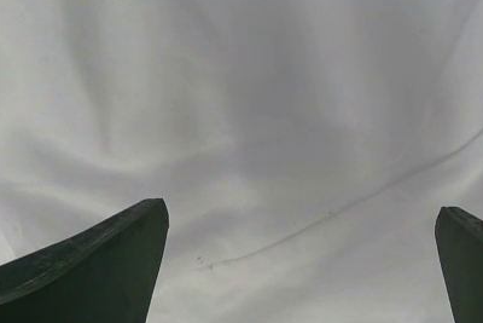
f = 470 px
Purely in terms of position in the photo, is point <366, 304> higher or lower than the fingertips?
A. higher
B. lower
B. lower
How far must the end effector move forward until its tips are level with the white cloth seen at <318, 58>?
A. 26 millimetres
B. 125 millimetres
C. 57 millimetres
C. 57 millimetres
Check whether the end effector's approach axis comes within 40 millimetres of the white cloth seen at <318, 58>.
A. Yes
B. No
A. Yes
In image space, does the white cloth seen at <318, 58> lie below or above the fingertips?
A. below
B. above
B. above
